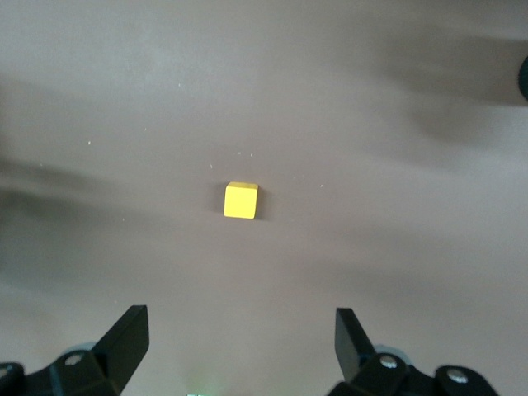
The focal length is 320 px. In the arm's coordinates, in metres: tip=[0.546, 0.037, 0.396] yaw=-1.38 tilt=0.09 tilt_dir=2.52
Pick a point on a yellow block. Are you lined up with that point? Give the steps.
Yellow block: pixel (241, 194)
Where the gripper would land: (273, 192)
Offset right in the picture ≈ -0.049 m
Offset up in the picture ≈ 0.004 m
Picture right, in the arm's axes = (cos(yaw), sin(yaw)) = (cos(-1.38), sin(-1.38)) = (0.190, -0.982)
Picture up, in the arm's axes = (-sin(yaw), cos(yaw)) = (0.982, 0.190)
Move = offset right × picture right + offset up × picture up = -0.049 × (0.190, -0.982) + 0.004 × (0.982, 0.190) = (-0.005, 0.049) m
New position = tip + move = (0.546, 0.037) + (-0.005, 0.049) = (0.541, 0.086) m
Length of the move = √((-0.005)² + 0.049²) = 0.049 m
Lined up (within 0.02 m)? 0.049 ≥ 0.02, so no
